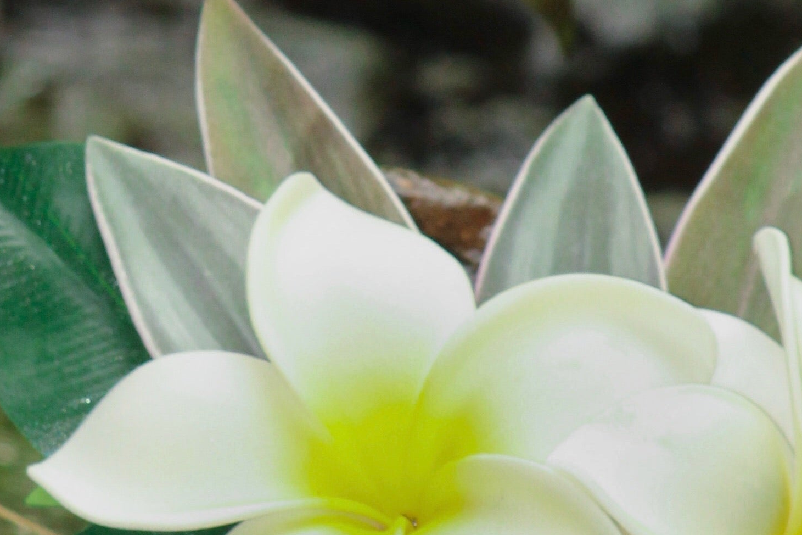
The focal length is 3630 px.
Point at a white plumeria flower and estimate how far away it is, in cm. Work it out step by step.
Position in the image: (385, 479)
Edge pixels: (61, 505), (710, 372)
Apparent span = sqrt((710 - 61)^2 + (505 - 372)^2) = 662 px
Real span: about 8.0 cm
Depth = focal length * real span / apparent span = 3630 * 8.0 / 662 = 43.9 cm
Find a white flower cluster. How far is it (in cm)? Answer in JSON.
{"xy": [598, 479], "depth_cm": 43.0}
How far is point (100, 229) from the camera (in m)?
0.467
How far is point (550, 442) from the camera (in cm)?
44.1
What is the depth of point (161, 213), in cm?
46.8
